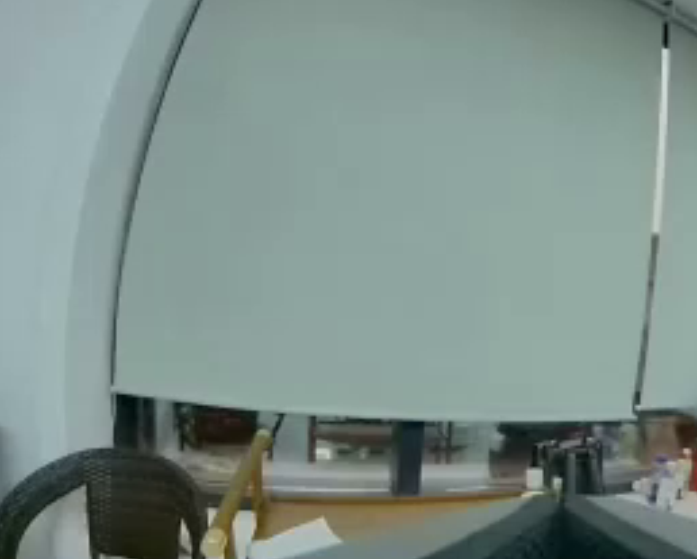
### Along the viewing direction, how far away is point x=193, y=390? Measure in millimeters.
About 1256 mm.

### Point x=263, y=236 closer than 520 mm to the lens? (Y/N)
N.

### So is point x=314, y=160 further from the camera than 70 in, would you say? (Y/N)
N.

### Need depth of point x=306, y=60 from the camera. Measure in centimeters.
About 129.3 cm.

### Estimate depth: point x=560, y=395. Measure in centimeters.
About 123.0 cm.

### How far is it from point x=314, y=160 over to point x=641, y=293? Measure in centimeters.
About 123.0 cm.

